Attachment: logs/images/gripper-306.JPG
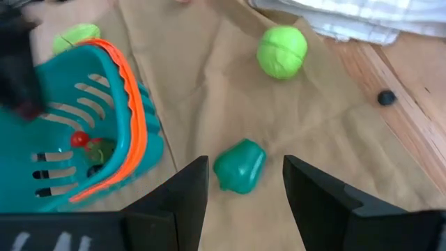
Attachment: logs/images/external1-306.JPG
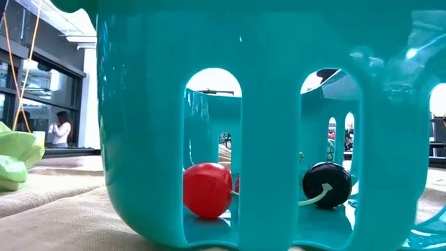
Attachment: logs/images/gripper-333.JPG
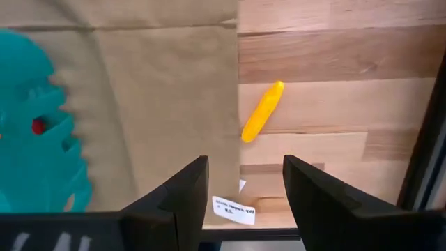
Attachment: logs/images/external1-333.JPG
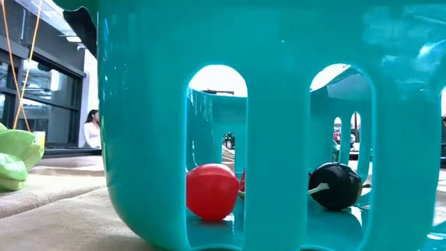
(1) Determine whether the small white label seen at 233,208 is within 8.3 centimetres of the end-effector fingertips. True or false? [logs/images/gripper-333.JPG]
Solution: false
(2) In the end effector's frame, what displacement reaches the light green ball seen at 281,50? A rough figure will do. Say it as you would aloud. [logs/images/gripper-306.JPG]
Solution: four centimetres right, five centimetres up, fourteen centimetres forward
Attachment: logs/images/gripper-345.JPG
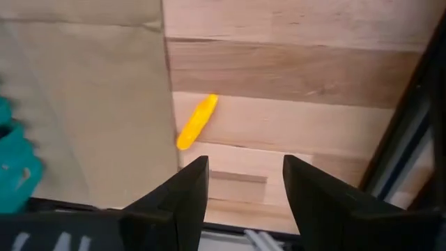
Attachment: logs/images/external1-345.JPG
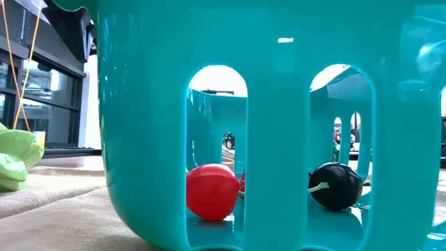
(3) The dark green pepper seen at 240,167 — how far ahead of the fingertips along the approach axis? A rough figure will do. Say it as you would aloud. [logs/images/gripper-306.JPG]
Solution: nine centimetres
